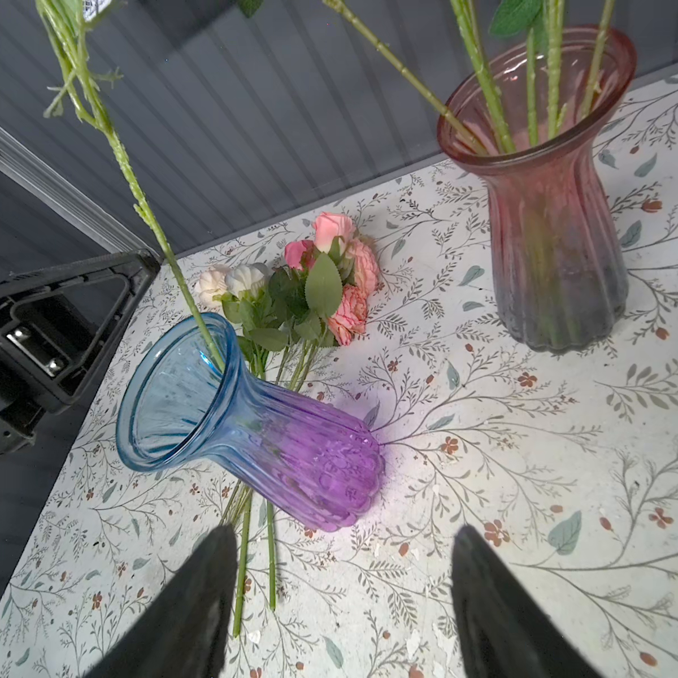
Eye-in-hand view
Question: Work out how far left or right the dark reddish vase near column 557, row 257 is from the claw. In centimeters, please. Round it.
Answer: Probably 15 centimeters to the right.

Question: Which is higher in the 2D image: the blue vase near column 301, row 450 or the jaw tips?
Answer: The blue vase near column 301, row 450 is higher in the 2D image.

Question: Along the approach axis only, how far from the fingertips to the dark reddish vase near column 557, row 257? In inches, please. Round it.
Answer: Roughly 7 inches ahead of the tips.

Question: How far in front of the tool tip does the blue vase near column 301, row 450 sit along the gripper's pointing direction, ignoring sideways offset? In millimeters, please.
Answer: 157 millimeters from the fingertips.

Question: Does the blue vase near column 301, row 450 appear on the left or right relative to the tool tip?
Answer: It's left for the blue vase near column 301, row 450.

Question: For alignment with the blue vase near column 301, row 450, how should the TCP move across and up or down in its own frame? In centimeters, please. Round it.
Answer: Shift 3 centimeters to the left and 12 centimeters down.

